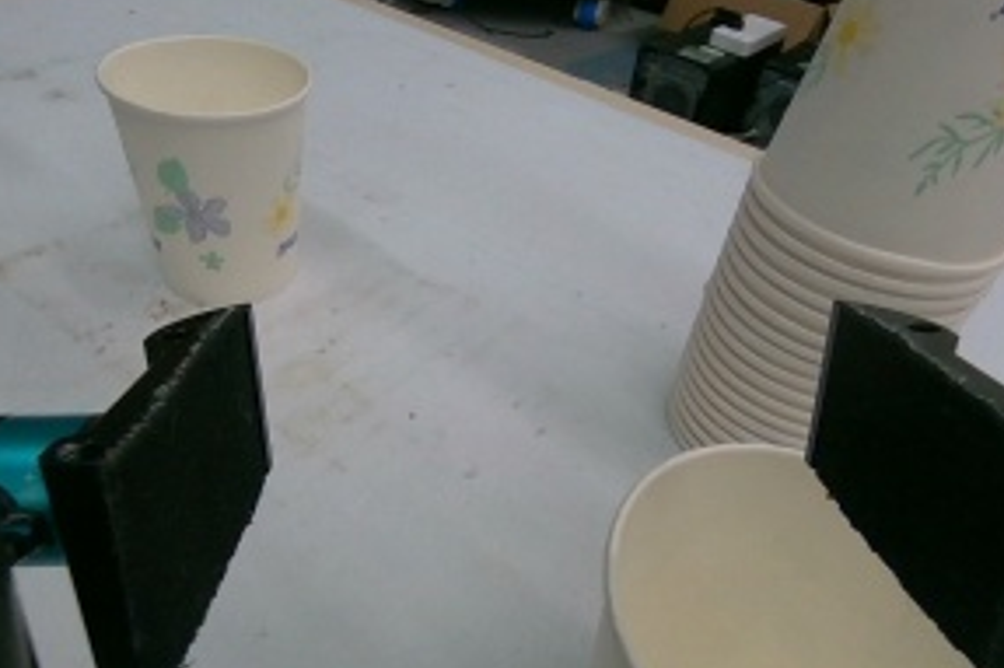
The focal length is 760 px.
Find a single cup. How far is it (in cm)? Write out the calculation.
Position in the image: (208, 166)
Endpoints: (131, 171), (299, 171)
Apparent size = 299 - 131 = 168 px
Real size: about 5.6 cm
Distance = focal length * real size / apparent size = 760 * 5.6 / 168 = 25.3 cm
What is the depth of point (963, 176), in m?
0.175
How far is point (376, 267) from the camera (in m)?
0.326
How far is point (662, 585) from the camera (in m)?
0.167
